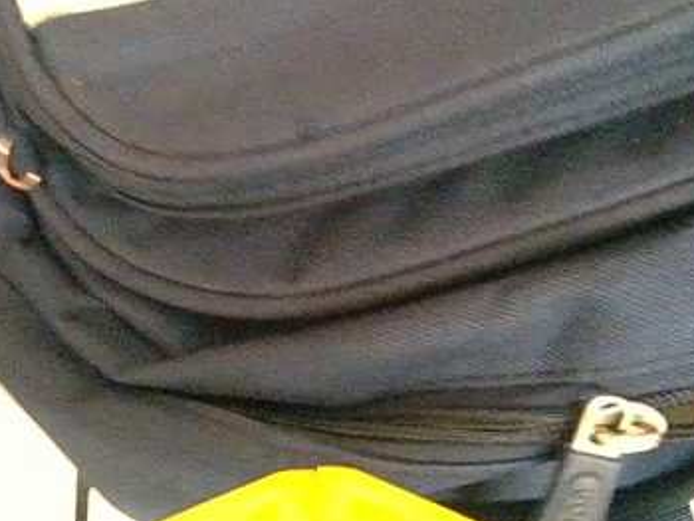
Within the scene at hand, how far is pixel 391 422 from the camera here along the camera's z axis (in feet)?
0.50

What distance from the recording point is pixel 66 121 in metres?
0.14

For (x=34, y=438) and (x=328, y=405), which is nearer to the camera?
(x=328, y=405)

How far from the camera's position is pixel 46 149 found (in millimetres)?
149

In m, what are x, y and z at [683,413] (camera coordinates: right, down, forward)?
(0.063, 0.028, 0.151)

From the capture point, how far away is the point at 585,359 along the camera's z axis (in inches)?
5.62

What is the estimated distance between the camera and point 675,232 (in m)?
0.14

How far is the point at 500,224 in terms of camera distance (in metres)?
0.14

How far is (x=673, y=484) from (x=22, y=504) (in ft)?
0.51

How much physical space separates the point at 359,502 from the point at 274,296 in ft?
0.23

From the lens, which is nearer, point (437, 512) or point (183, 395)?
point (437, 512)

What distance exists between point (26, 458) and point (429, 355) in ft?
0.37

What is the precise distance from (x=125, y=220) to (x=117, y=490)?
0.214 ft

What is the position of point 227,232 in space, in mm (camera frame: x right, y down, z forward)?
(-23, -5, 149)

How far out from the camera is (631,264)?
140 millimetres

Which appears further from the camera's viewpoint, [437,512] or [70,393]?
[70,393]

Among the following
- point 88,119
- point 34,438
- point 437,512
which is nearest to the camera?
point 437,512

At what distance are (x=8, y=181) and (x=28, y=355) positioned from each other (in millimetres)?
42

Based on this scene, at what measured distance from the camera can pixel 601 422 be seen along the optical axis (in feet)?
0.47

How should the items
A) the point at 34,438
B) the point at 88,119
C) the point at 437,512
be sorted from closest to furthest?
the point at 437,512, the point at 88,119, the point at 34,438

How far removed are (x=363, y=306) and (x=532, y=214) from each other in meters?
0.04

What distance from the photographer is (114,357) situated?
0.16 metres

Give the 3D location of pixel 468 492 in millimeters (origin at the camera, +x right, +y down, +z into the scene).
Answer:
(23, 45, 155)
